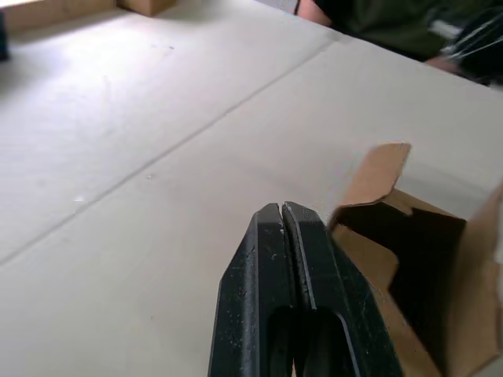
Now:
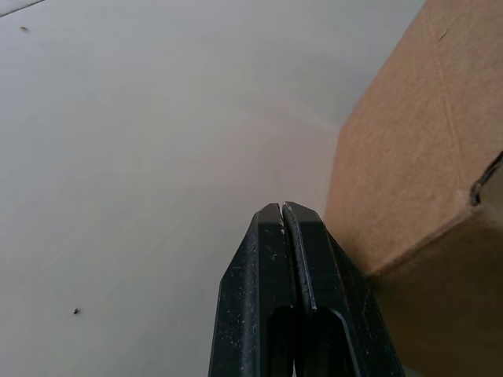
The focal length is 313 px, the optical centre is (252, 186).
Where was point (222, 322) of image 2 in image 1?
on the gripper
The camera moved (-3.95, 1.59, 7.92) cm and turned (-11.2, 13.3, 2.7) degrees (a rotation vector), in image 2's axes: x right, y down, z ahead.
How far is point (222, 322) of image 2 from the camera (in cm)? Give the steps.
Same point in image 1: it moves with the camera, so can't triangulate
Depth ≈ 5.8 cm
